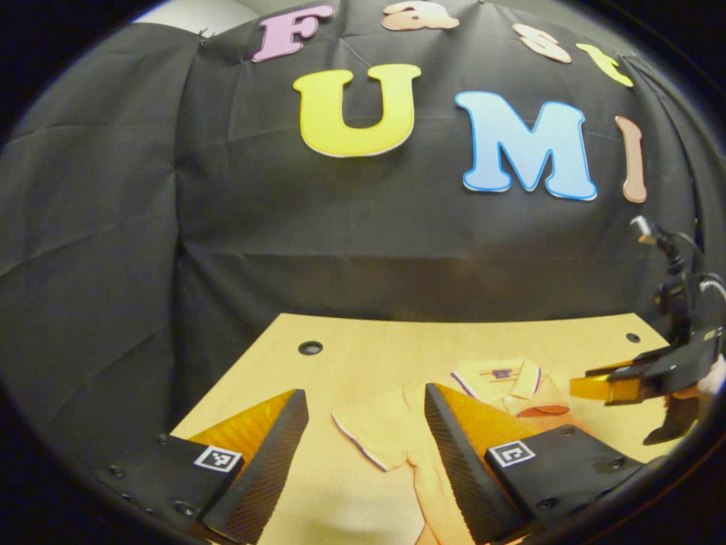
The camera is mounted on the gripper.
(1) Work out how far the collar is from the camera's viewpoint.
Solution: The collar sits about 42.9 cm away.
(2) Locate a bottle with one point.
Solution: I don't see any bottle in this image.
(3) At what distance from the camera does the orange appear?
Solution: I can't spot any orange.
